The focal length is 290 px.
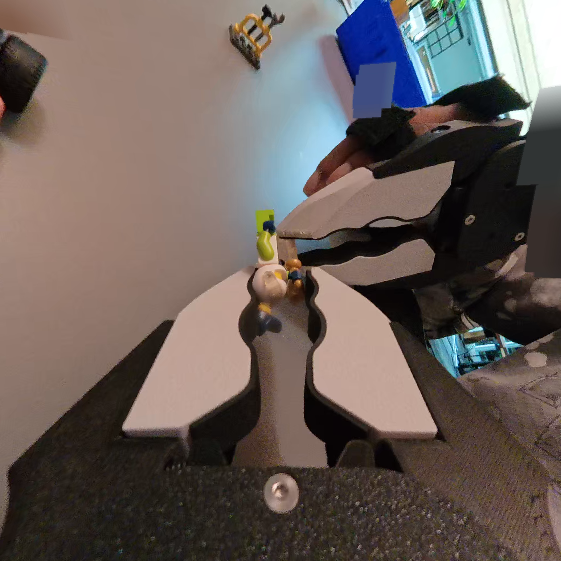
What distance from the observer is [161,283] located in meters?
0.130

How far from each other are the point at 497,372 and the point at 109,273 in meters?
0.341

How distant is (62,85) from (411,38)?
6.039 m

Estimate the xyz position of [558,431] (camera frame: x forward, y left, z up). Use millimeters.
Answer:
(204, -202, -110)

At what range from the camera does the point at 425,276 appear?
185 mm

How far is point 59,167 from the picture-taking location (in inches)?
4.37

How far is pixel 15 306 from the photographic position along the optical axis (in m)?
0.089

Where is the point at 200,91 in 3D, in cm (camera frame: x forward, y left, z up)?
(19.2, 5.0, 12.0)

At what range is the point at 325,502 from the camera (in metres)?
0.047

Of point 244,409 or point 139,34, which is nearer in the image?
point 244,409

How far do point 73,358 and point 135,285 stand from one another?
3.5cm

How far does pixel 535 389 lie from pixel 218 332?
285mm

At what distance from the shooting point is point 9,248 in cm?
9.2

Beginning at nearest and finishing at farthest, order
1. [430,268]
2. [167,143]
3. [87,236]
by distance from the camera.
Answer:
[87,236] < [167,143] < [430,268]

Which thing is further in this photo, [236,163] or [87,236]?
[236,163]

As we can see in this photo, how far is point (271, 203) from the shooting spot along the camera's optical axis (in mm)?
221

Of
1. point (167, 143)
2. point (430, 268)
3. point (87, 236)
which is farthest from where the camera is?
point (430, 268)

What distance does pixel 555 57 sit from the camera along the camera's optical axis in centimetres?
414.6

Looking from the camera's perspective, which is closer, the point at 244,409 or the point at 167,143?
the point at 244,409

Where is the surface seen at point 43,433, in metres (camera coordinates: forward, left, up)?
(0.085, 0.069, -0.045)

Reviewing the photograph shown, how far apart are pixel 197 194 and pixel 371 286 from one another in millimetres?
116

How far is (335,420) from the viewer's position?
6.6cm

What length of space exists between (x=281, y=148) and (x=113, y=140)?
156 mm
